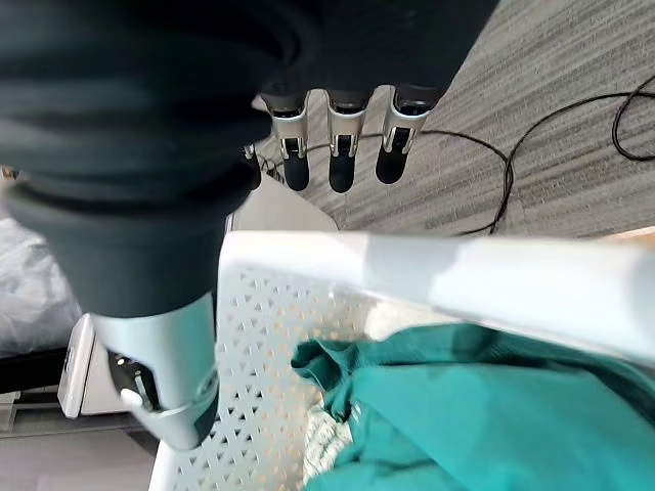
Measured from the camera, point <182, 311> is 7.7 cm away.
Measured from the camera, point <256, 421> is 23.3 cm away.
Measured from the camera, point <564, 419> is 11.1 cm away.
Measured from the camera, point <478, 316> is 8.3 cm away.
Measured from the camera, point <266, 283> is 22.9 cm away.
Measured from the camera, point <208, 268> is 7.8 cm away.
